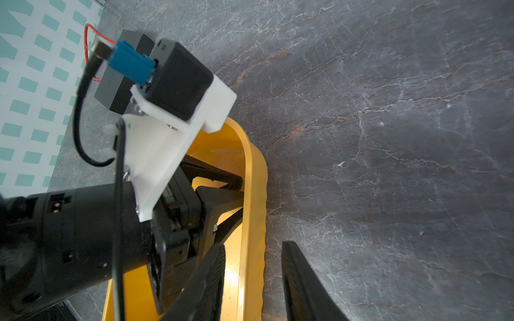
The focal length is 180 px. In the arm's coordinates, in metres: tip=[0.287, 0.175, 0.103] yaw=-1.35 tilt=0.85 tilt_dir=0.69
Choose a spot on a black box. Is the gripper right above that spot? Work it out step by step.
Black box: at (113, 94)
Where the gripper would land: (298, 236)
Error right in the picture ~ -0.357 m
Error up in the picture ~ 0.235 m
Picture right, in the arm's axes = (cos(yaw), sin(yaw)) = (cos(-1.35), sin(-1.35)) = (0.219, -0.976)
Picture up, in the arm's axes = (-sin(yaw), cos(yaw)) = (0.976, 0.219)
Move = error right * picture right + error up * picture up = -0.357 * (0.219, -0.976) + 0.235 * (0.976, 0.219) = (0.151, 0.400) m
Goal = tip + move = (0.287, 0.175) + (0.151, 0.400) = (0.438, 0.575) m
Distance to move = sqrt(0.151**2 + 0.400**2) = 0.428 m
Lined up (within 0.02 m)? 0.428 >= 0.02, so no
